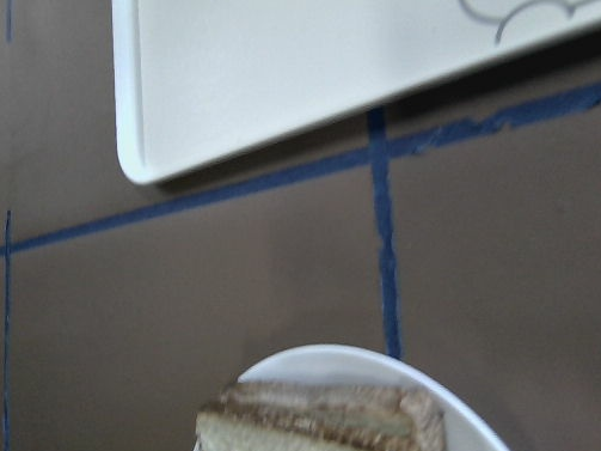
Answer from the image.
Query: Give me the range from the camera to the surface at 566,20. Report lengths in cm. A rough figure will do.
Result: 23 cm
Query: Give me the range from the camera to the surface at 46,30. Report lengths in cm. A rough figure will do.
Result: 51 cm
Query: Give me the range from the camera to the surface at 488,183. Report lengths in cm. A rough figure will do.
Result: 24 cm
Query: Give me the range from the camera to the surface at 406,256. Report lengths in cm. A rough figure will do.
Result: 26 cm
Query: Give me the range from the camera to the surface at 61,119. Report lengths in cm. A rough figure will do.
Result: 47 cm
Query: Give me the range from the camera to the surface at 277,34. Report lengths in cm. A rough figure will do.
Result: 33 cm
